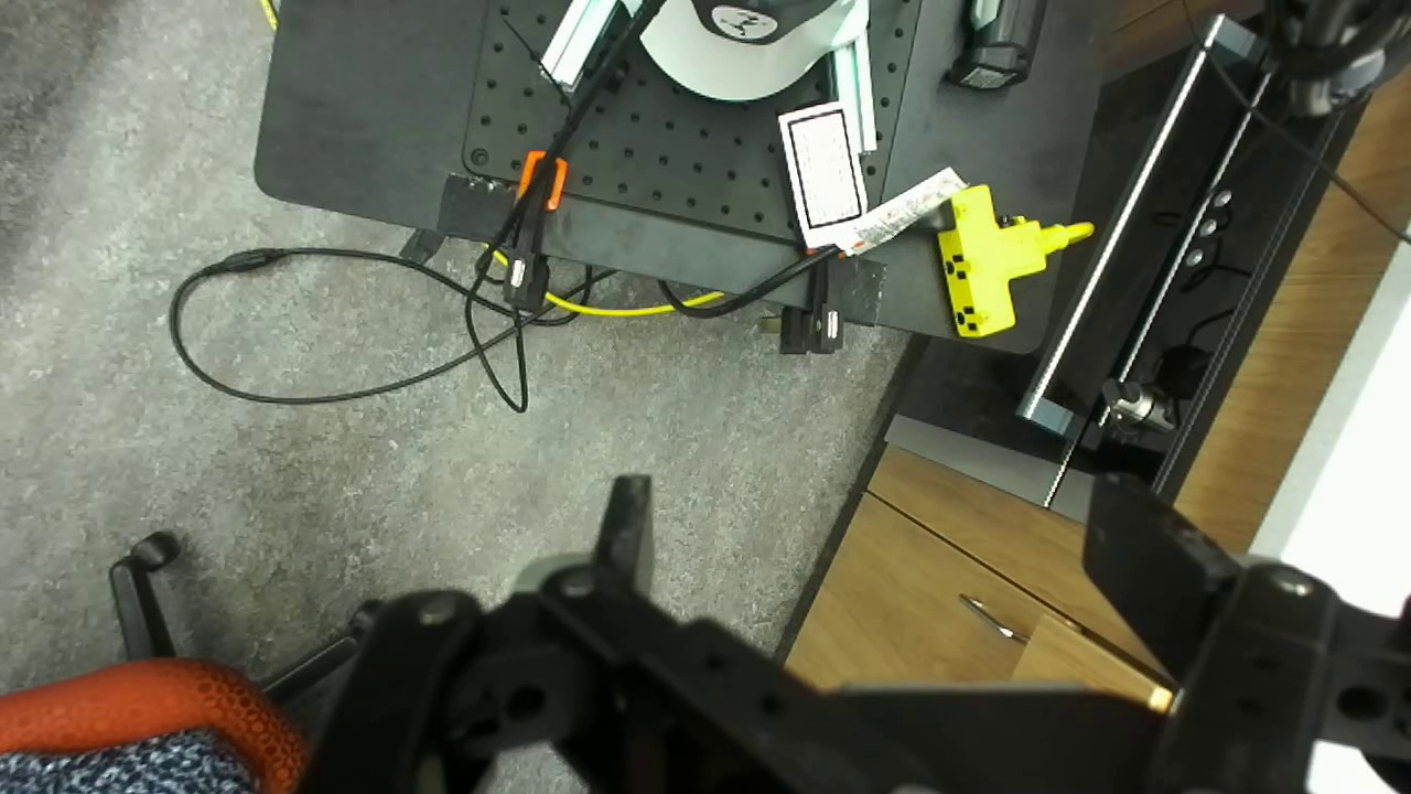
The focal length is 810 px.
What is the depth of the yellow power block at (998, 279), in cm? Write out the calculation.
Real span ≈ 9.6 cm
Opposite edges: (977, 337), (1021, 217)
Span in pixels = √((1021 − 977)² + (337 − 217)²) = 128 px
Distance from the camera = focal length × real span ÷ span in pixels = 810 × 9.6 ÷ 128 = 60.8 cm
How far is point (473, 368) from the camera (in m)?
1.349
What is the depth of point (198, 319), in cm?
129.7
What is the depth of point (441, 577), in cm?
138.1
